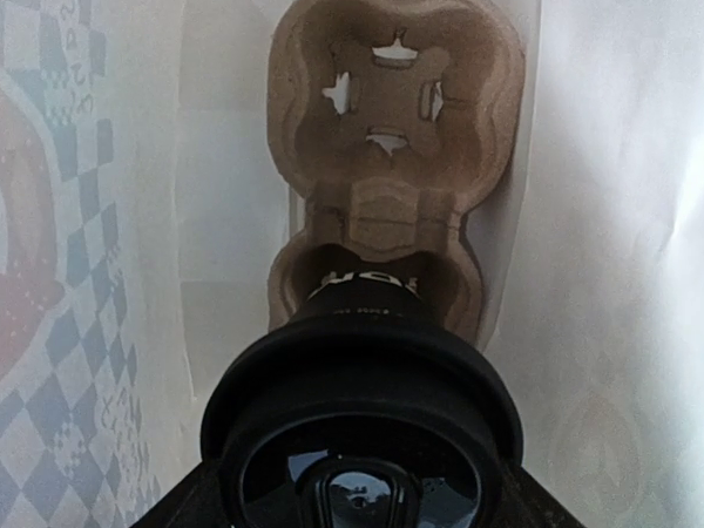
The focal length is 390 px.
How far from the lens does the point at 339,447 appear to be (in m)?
0.07

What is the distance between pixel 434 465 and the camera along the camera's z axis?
0.07 meters

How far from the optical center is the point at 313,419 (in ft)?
0.24

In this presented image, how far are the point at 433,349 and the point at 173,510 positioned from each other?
67 millimetres

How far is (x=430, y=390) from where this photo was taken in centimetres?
7.9

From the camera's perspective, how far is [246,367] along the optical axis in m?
0.09

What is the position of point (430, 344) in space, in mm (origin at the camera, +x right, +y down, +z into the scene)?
(17, 18, 85)

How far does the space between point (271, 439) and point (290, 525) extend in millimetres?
26

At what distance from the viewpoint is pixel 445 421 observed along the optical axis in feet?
0.24

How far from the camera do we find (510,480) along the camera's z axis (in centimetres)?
7.6

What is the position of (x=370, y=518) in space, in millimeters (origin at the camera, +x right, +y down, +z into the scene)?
(4, 58, 77)

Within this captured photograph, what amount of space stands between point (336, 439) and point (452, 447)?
24mm

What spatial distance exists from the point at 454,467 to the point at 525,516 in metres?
0.02

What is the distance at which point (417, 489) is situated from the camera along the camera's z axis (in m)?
0.07

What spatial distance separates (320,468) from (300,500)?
1.1 cm

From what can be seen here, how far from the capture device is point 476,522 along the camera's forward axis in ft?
0.25

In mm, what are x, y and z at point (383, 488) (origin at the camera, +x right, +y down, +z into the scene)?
(7, 48, 75)
